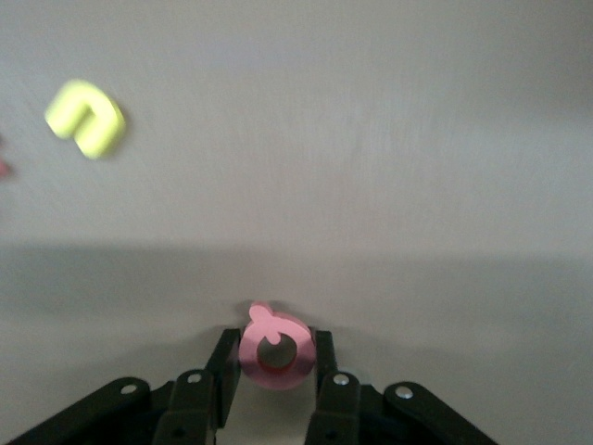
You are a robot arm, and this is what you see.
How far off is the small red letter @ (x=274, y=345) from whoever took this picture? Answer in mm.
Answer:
159 mm
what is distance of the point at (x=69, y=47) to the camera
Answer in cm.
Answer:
15 cm
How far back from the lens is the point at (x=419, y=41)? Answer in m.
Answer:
0.16 m
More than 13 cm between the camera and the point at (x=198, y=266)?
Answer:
yes
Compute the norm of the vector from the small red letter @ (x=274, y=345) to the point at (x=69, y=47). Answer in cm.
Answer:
16 cm
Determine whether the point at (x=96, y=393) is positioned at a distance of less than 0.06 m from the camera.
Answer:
no
